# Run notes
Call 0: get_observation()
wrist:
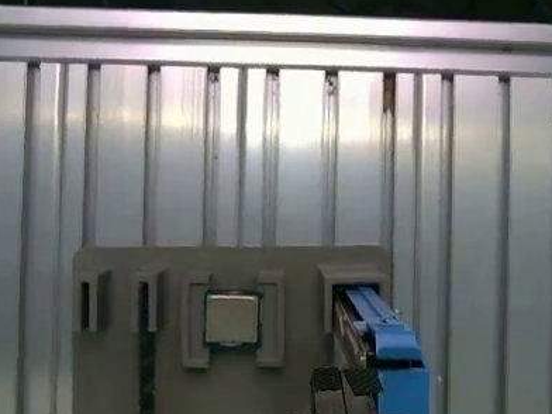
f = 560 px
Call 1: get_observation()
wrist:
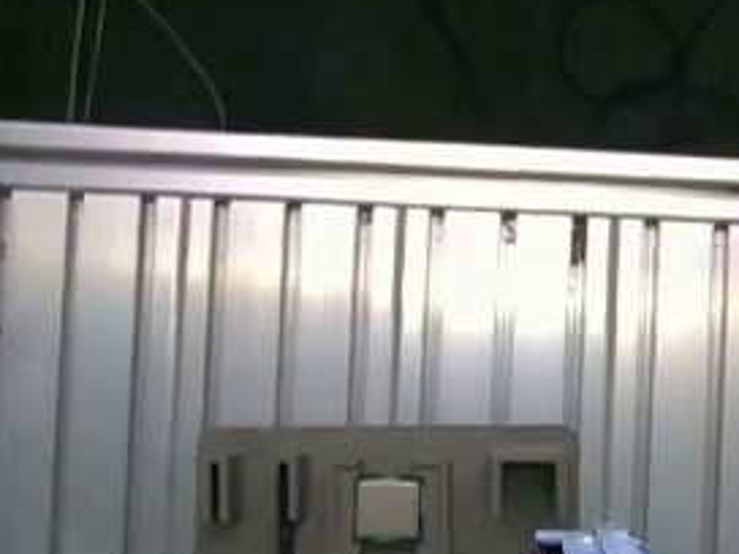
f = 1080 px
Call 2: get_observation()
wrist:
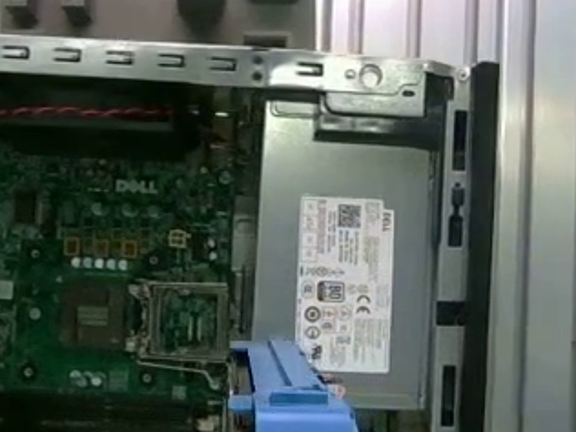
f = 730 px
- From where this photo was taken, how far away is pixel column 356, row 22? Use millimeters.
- 502 millimeters
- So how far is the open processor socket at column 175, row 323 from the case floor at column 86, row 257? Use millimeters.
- 69 millimeters
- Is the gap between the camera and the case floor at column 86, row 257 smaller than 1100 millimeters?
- yes
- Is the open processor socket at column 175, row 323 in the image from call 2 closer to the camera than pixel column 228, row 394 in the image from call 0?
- no
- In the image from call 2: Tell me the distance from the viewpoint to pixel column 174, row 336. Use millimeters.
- 452 millimeters
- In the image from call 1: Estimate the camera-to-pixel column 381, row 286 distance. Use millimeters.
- 614 millimeters
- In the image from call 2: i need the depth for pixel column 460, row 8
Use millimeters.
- 510 millimeters
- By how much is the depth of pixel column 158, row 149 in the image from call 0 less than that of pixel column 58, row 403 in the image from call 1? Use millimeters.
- 248 millimeters
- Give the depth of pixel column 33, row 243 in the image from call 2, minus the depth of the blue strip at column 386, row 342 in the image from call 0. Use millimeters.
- 234 millimeters
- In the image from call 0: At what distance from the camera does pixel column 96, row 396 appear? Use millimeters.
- 373 millimeters
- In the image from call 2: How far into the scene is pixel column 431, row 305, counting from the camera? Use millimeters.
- 325 millimeters
